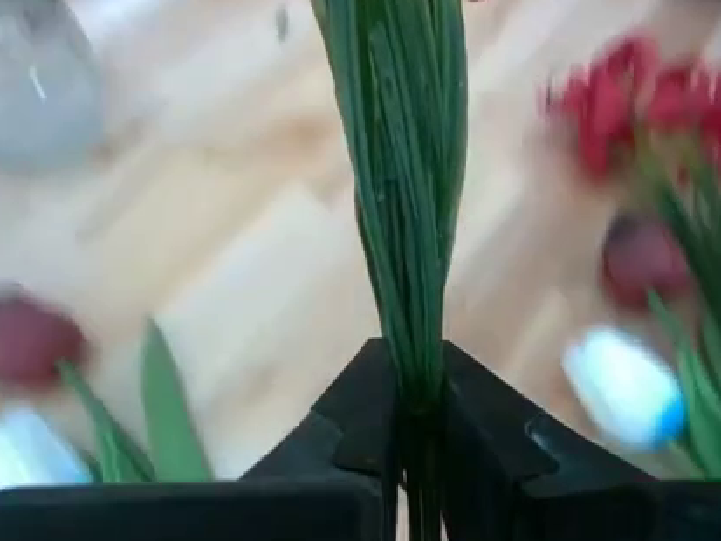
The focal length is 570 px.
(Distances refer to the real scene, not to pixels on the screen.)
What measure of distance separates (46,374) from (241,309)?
7.7cm

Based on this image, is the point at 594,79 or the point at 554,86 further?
the point at 554,86

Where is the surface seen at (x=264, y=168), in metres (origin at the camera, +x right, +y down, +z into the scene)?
(-0.048, -0.051, 0.283)

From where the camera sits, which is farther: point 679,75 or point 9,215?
point 679,75

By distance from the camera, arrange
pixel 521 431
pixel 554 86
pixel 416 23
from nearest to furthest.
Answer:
pixel 521 431, pixel 416 23, pixel 554 86

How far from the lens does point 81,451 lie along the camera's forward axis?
20.3 centimetres

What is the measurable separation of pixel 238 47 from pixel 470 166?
0.501ft

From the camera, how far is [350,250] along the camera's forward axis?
26.2 centimetres

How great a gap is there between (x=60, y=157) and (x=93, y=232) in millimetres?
43

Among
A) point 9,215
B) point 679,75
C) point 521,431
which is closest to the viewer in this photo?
point 521,431

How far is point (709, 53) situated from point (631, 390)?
274 mm

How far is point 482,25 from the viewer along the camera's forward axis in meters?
0.358

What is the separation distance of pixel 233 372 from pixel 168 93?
6.53 inches

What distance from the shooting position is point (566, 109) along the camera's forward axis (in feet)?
1.034

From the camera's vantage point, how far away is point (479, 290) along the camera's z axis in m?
0.257

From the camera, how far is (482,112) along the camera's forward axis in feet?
1.038

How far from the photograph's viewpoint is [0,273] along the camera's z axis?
0.241 metres

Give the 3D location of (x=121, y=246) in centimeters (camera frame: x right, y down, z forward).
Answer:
(-10.7, -1.1, 25.3)

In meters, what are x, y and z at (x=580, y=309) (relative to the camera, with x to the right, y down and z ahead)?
(0.100, 0.018, 0.256)

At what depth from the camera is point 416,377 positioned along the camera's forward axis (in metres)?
0.091

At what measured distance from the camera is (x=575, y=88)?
0.311 meters

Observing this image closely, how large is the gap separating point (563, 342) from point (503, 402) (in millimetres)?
183
